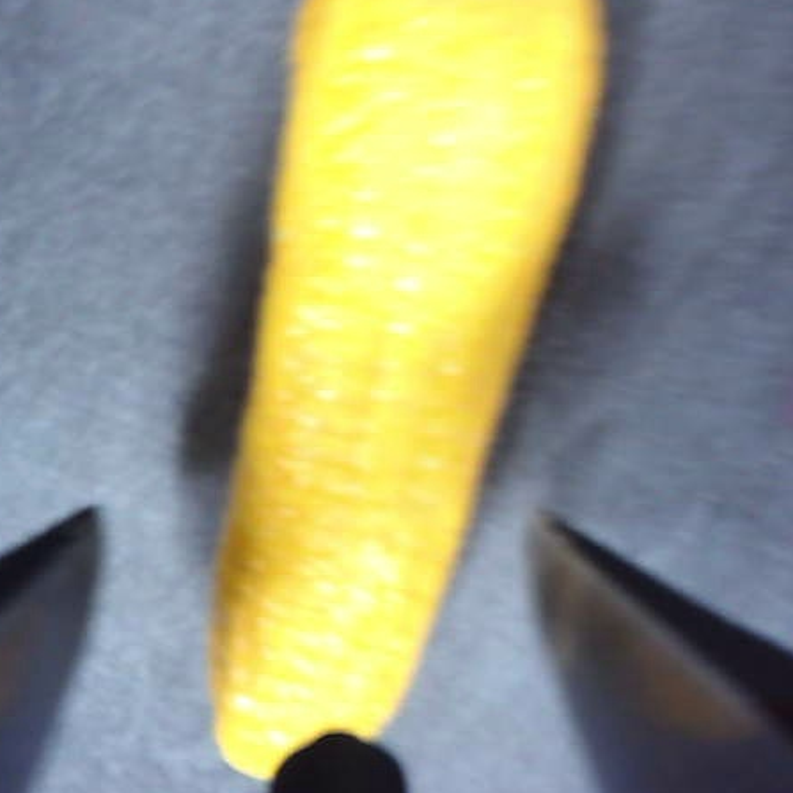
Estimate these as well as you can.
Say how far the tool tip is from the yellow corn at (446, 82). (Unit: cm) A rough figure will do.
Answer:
7
